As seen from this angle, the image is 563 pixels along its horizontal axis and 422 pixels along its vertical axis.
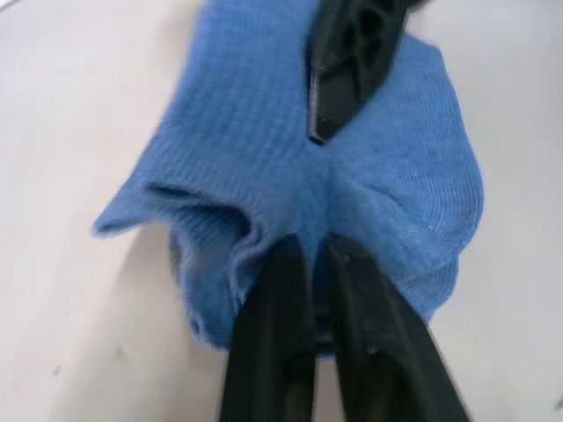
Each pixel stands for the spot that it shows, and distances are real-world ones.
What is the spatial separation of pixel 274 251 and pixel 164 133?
36 millimetres

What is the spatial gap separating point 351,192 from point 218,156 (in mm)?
43

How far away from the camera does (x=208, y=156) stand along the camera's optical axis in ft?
0.262

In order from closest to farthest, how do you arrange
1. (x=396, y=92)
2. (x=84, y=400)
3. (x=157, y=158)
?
(x=157, y=158)
(x=84, y=400)
(x=396, y=92)

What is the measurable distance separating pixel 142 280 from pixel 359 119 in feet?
0.291

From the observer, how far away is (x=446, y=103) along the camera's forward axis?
4.73 inches

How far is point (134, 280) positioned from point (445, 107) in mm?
119

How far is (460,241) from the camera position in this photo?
0.099m

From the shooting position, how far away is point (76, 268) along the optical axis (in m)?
0.116

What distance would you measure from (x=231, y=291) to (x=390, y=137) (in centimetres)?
7.1

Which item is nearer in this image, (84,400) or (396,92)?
(84,400)

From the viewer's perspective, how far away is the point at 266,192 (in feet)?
0.283

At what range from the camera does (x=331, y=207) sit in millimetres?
103

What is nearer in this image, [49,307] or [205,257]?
[205,257]

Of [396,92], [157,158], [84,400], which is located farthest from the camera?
[396,92]

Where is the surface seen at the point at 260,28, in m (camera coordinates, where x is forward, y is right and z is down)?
(0.097, -0.006, -0.050)

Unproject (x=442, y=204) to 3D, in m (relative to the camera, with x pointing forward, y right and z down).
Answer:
(0.103, 0.048, -0.001)

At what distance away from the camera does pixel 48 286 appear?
0.114 m

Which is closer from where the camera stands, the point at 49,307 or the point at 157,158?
the point at 157,158

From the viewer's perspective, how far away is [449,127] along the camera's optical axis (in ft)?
0.378

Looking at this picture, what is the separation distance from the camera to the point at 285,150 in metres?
0.096

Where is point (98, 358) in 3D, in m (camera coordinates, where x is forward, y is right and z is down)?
(0.103, -0.054, 0.045)

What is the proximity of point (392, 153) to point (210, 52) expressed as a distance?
0.207ft
